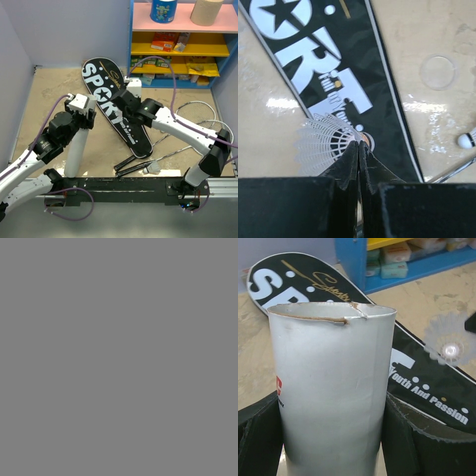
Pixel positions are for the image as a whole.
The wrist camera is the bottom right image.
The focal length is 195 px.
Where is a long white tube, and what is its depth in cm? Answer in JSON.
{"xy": [331, 353], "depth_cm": 7.6}
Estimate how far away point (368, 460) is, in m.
0.10
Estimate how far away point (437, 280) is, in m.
0.56
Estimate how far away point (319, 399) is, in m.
0.08
